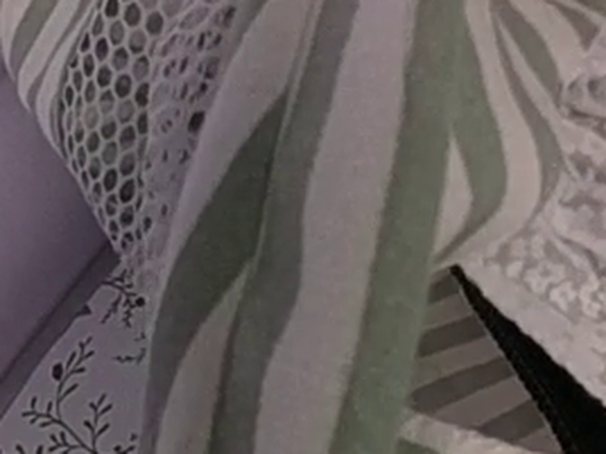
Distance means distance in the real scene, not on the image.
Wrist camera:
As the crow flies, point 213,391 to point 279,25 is 2 inches.
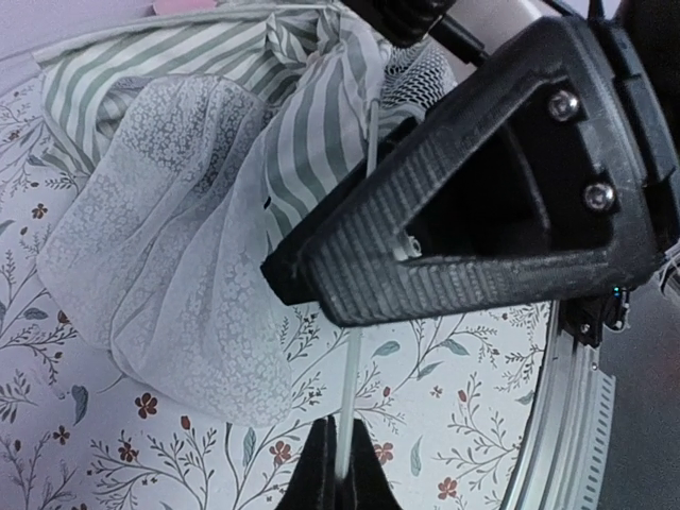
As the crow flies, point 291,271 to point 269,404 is 6 inches.
